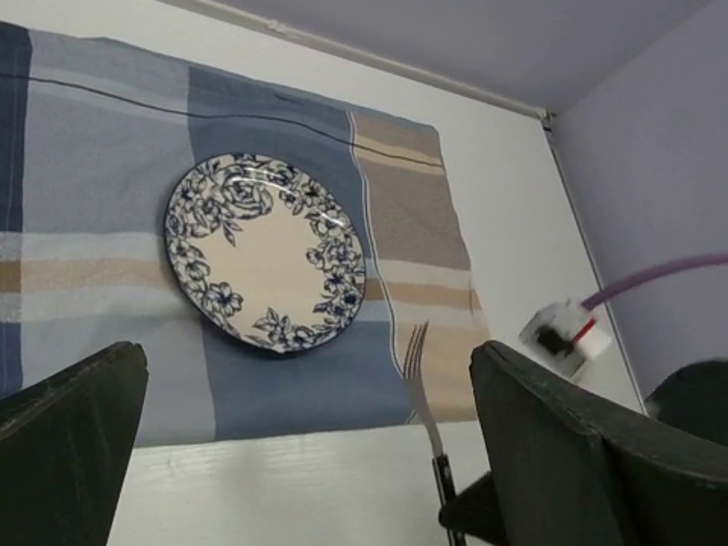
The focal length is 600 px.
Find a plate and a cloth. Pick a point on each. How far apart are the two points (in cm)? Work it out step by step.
Plate: pixel (264, 252), depth ≈ 59.1 cm
Cloth: pixel (100, 123), depth ≈ 55.2 cm
Gap in the image plane ≈ 19.1 cm
Depth gap = 59.1 - 55.2 = 3.9 cm
Distance = √(gap in the image plane² + depth gap²) = √(19.1² + 3.9²) = 19.5 cm
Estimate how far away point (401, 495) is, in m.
0.570
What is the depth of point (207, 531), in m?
0.465
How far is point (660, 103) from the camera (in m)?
0.893
